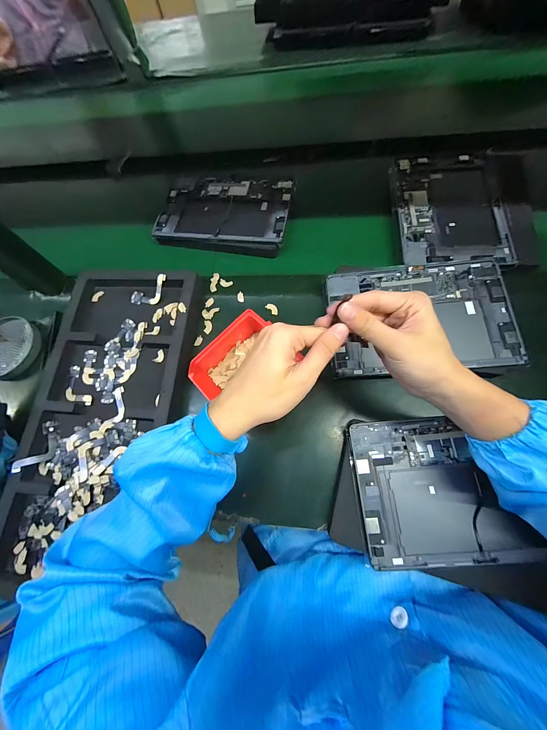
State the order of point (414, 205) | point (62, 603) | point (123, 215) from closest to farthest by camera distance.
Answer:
point (62, 603) → point (414, 205) → point (123, 215)

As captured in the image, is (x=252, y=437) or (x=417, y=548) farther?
(x=252, y=437)

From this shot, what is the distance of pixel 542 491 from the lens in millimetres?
233

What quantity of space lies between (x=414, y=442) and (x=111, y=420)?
441 mm

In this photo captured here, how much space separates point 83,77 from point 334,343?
48.03 inches

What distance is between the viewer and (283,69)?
31.71 inches

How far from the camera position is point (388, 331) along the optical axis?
0.241m

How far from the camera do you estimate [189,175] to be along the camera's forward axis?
1.917 ft

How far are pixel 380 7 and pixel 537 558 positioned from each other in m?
1.142

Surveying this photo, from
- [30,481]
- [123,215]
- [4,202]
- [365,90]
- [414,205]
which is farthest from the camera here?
[365,90]

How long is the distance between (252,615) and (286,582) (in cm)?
6.7

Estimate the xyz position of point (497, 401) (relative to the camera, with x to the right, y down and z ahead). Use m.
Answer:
(0.205, 0.034, 0.248)

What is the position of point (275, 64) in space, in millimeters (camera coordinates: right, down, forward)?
(6, -879, 796)

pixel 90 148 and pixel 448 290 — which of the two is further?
pixel 90 148

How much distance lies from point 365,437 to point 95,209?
0.770 meters

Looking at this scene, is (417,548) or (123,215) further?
(123,215)

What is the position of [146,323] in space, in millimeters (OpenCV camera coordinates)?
(-218, -71, 466)

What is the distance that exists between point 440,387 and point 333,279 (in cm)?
25.2

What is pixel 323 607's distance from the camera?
304 mm

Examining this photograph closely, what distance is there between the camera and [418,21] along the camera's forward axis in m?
0.696

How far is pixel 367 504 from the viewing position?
33.7cm

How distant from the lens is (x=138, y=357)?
0.450 meters

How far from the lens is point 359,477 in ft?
1.140
